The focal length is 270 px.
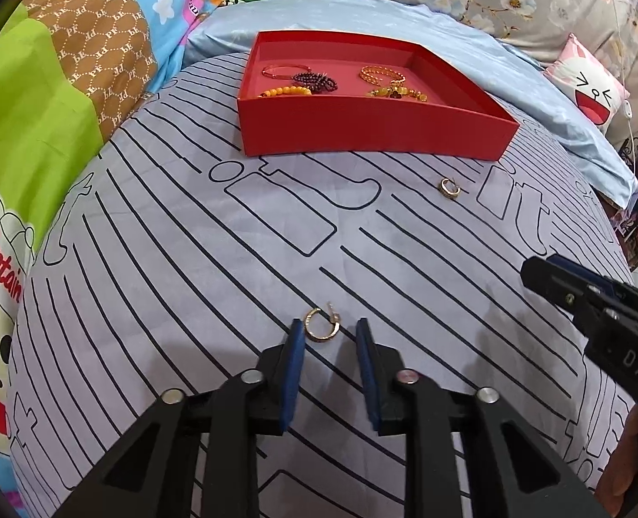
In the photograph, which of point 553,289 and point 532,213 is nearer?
point 553,289

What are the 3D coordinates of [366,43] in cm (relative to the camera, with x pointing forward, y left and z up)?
(28.7, -6.4, 30.9)

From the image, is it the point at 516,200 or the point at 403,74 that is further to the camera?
the point at 403,74

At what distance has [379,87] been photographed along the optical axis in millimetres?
267

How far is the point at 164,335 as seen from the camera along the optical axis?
119 millimetres

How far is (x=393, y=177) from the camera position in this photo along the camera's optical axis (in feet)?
0.604

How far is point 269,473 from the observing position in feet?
0.299

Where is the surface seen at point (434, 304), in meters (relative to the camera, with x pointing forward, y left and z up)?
(0.139, -0.065, -0.026)

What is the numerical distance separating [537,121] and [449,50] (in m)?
0.222

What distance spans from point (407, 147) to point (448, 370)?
16.6cm

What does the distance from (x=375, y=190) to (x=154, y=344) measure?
0.166m

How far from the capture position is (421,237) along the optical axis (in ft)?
0.526

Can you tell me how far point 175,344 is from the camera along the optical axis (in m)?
0.118

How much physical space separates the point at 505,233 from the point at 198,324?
0.708 ft

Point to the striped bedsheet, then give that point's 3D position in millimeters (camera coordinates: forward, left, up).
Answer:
(242,243), at (149, 44, 9)

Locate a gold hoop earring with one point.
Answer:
(322, 325)

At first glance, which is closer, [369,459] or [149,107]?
[369,459]

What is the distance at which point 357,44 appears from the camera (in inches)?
11.33

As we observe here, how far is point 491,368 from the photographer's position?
0.121 m
